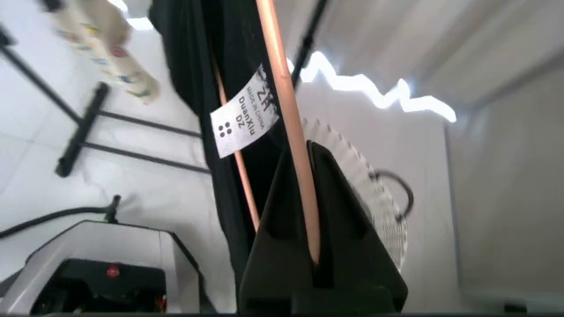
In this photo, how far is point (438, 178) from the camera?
132.8cm

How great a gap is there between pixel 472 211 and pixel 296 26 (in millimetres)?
1037

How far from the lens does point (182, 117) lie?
47.20 inches

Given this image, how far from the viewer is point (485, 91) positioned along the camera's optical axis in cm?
113.7

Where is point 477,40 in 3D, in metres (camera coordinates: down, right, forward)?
(-0.388, 0.645, 0.920)

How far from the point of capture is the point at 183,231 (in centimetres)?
106.2

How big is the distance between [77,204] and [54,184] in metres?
0.12

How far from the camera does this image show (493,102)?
1.19 m

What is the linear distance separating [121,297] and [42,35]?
1162mm

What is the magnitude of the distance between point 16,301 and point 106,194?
41.7 centimetres

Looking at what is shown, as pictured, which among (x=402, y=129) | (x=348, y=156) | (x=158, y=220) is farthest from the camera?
(x=402, y=129)

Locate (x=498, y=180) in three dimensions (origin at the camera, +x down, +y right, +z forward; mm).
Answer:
(80, 864, 1116)

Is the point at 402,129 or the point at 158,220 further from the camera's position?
the point at 402,129

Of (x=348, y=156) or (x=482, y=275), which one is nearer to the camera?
(x=348, y=156)

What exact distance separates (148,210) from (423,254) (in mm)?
1132

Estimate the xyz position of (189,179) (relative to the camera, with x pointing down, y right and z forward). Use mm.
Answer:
(77, -356, 1126)

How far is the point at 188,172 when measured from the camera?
1.13 metres

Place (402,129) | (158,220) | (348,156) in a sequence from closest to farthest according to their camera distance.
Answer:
(348,156) < (158,220) < (402,129)

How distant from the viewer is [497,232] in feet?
3.53

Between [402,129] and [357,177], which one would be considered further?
[402,129]

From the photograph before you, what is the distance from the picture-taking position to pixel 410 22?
0.89 m

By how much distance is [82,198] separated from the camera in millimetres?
1032

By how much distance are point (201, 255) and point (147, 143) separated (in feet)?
1.62
